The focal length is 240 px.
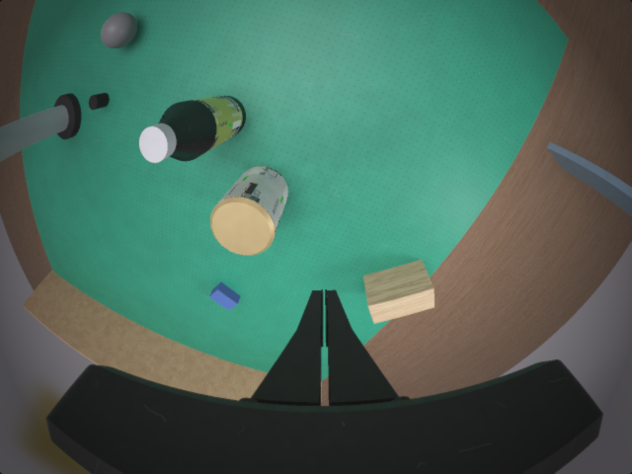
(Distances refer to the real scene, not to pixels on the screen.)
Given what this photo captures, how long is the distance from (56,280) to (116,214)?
572 mm

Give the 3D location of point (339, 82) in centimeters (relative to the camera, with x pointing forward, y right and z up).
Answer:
(25.7, 2.8, 18.9)

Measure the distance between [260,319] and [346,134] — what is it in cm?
41.6

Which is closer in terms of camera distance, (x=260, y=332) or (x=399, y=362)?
(x=260, y=332)

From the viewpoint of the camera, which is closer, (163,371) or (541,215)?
(163,371)

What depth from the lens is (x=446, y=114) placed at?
0.266m

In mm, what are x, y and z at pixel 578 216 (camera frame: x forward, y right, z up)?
(1247, 2292, 177)

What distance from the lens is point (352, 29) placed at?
216 mm

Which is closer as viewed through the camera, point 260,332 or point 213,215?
point 213,215

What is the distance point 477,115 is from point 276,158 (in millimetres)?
292

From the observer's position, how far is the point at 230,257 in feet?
1.365

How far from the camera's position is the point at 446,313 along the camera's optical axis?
1872mm

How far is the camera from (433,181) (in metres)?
0.322

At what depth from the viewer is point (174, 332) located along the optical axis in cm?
58.9

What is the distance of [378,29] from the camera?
21.3 cm

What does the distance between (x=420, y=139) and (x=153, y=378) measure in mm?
822

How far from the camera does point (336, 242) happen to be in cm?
38.9
